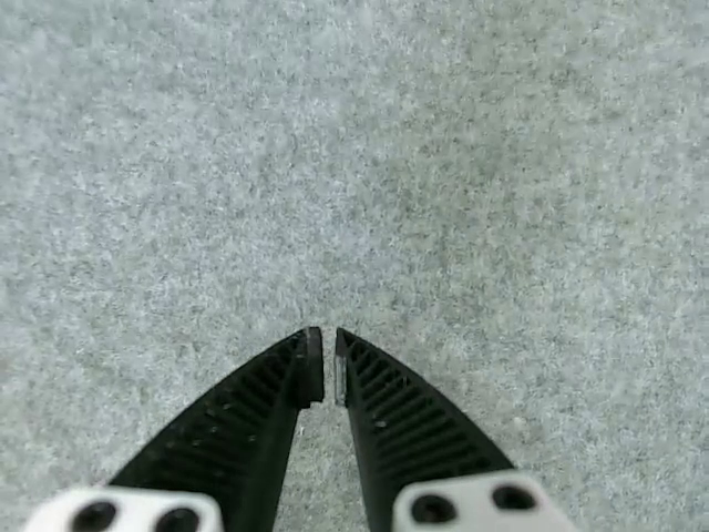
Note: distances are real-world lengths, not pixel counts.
The estimated distance from the spot at column 96, row 461 to the spot at column 195, row 129 is 145 mm.
The camera is separated from the spot at column 195, row 129 by 215 mm.
The Euclidean distance from the spot at column 129, row 161 to the spot at column 551, row 371 measures 217 mm.
The range from the camera to the spot at column 82, row 377 is 209 mm.
As the crow flies, the spot at column 82, row 377 to the spot at column 574, row 266 is 230 mm.
